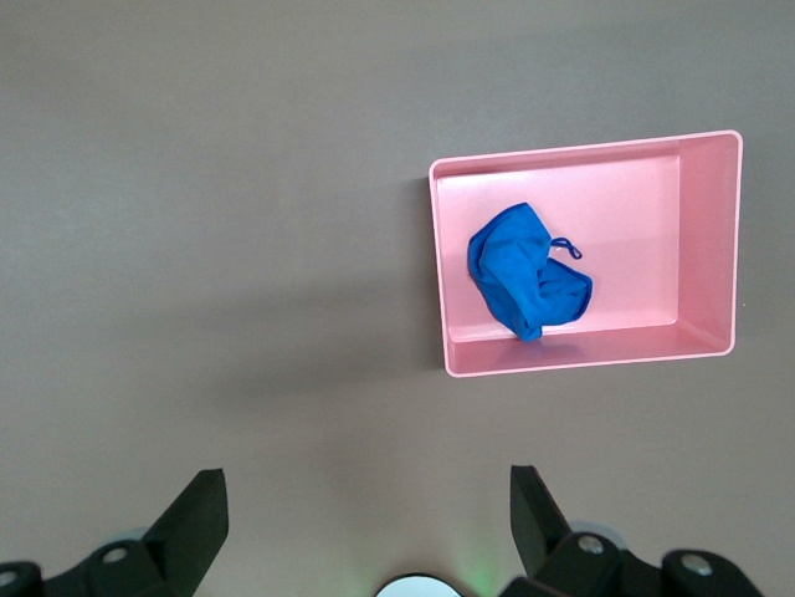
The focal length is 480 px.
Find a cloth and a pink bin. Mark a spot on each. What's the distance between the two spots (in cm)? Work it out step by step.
Cloth: pixel (531, 291), depth ≈ 55.2 cm
Pink bin: pixel (650, 208), depth ≈ 59.6 cm
Difference across the image ≈ 19.3 cm
Depth difference = 59.6 − 55.2 = 4.4 cm
Distance = √(difference across the image² + depth difference²) = √(19.3² + 4.4²) = 19.8 cm
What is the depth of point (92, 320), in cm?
65.5
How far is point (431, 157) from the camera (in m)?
0.594
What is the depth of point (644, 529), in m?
0.688
